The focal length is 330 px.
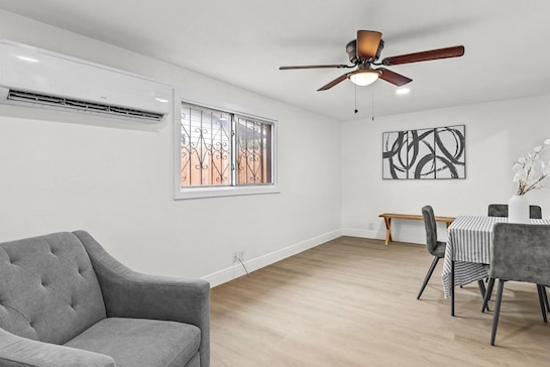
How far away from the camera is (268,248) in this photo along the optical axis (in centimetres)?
463

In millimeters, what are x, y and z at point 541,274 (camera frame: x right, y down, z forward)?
(1845, 631, 2287)

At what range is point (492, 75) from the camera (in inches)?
142

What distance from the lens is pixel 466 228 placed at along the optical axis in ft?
9.34

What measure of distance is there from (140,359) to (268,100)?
3.72m

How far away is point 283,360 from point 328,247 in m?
3.50

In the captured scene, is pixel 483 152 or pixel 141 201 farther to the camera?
pixel 483 152

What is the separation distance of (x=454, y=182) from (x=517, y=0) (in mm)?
3801

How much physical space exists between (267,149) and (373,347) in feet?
9.85

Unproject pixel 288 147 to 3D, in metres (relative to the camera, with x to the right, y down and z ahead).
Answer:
(0.20, -0.55, 5.02)

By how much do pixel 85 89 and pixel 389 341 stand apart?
2872 millimetres

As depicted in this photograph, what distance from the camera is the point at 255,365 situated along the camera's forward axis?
2207 millimetres

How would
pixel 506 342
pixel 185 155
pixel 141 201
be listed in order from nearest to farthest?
pixel 506 342 < pixel 141 201 < pixel 185 155

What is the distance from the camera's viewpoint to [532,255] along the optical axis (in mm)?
2303

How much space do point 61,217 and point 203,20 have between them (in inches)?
69.2

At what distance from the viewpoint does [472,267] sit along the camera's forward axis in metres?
3.16

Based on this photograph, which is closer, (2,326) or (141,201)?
(2,326)

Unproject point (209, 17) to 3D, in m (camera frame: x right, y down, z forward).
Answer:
(-0.46, -1.15, 2.29)

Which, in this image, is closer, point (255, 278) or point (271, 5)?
point (271, 5)

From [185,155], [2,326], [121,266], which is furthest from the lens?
[185,155]

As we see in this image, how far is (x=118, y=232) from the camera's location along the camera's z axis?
2.83m

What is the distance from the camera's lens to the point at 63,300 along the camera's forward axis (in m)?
1.74

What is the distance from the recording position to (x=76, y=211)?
2.55 meters
